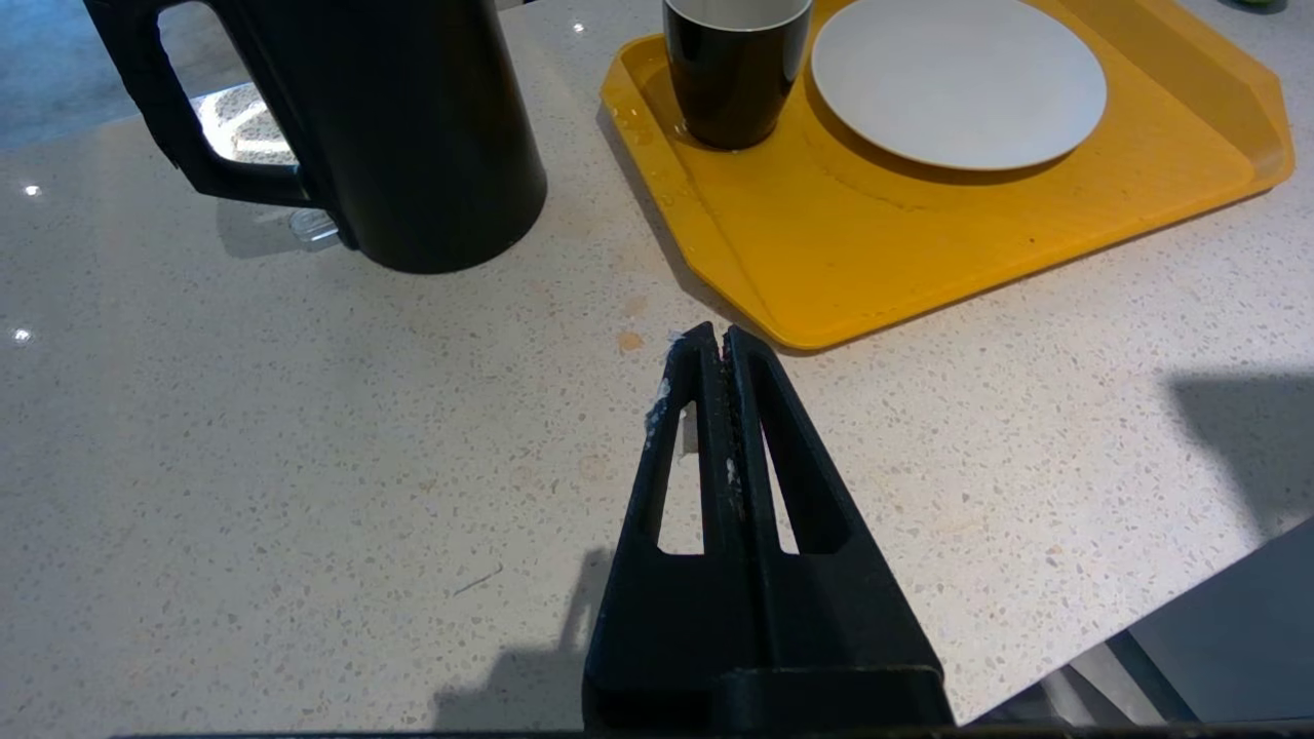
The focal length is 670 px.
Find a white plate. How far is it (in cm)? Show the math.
Position in the image: (960, 80)
Edges: (817, 85), (1106, 85)
Span in pixels = 1106 - 817 = 289 px
Physical span ≈ 19.7 cm
Distance from the camera = focal length * physical span / span in pixels = 670 * 19.7 / 289 = 45.7 cm
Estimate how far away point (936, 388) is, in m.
0.365
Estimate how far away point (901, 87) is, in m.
0.473
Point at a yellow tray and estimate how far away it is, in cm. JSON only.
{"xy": [842, 237], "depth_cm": 41.9}
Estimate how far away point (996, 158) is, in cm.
42.9
